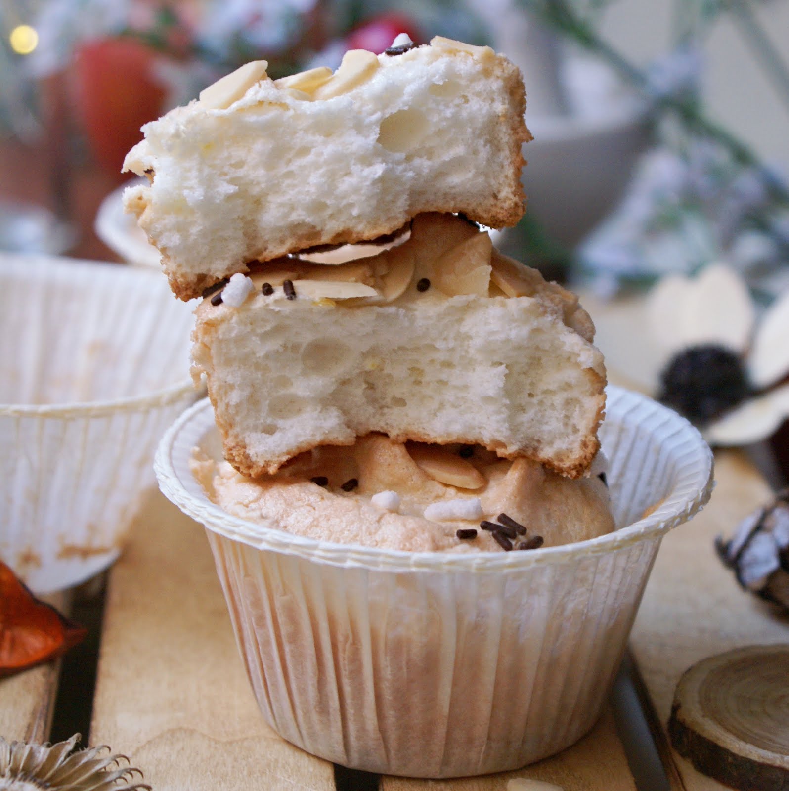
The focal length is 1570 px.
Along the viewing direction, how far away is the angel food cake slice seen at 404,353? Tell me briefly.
Close to 0.212 m.
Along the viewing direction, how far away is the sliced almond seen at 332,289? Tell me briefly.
Close to 0.205 m.
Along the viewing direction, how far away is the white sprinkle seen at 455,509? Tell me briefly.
Close to 0.206 m.
